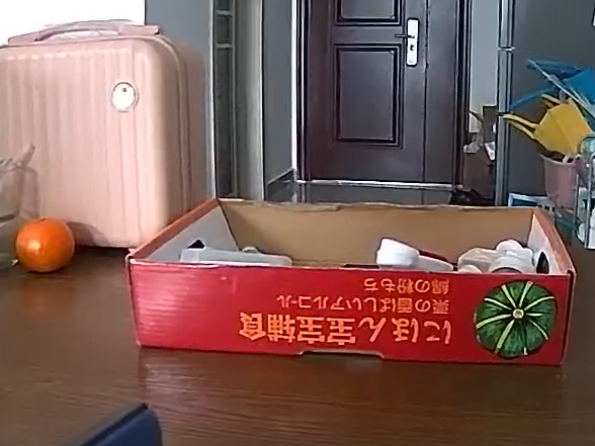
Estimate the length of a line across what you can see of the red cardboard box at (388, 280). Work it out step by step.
True size ≈ 32.4 cm
Edges: (128, 272), (572, 287)
Apparent size = √((572 - 128)² + (287 - 272)²) = 444 px
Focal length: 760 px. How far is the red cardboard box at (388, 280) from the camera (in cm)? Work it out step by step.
Depth = focal length × true size / apparent size = 760 × 32.4 / 444 = 55.5 cm
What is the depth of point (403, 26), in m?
4.91
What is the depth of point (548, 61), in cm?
311.3
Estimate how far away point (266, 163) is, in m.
4.58
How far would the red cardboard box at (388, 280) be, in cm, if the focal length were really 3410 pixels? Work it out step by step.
Depth = focal length × true size / apparent size = 3410 × 32.4 / 444 = 248.8 cm
